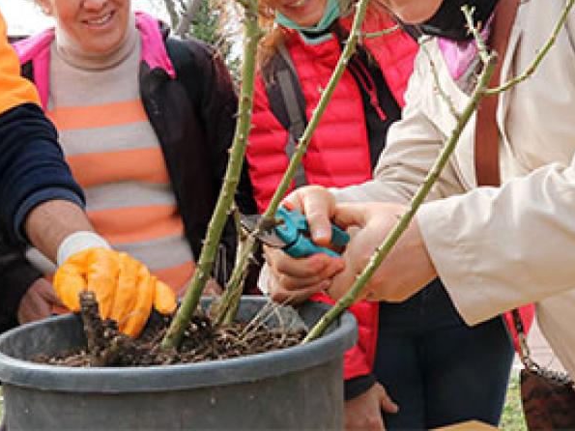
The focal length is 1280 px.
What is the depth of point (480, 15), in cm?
143.9
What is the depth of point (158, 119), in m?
1.975
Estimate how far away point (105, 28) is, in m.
2.034
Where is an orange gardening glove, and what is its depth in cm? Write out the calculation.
Pixel: (114, 286)
Opposite edges: (58, 267), (173, 307)
Span in pixels = sqrt((173 - 58)^2 + (307 - 267)^2) = 122 px
Real span ≈ 12.0 cm
Depth = focal length * real span / span in pixels = 1280 * 12.0 / 122 = 125.9 cm
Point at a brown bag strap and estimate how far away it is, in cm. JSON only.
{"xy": [490, 100], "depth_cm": 141.6}
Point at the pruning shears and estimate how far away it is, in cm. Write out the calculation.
Pixel: (292, 233)
Opposite edges: (239, 219), (344, 246)
Span in pixels = sqrt((344 - 239)^2 + (246 - 219)^2) = 108 px
Real span ≈ 10.6 cm
Depth = focal length * real span / span in pixels = 1280 * 10.6 / 108 = 125.6 cm
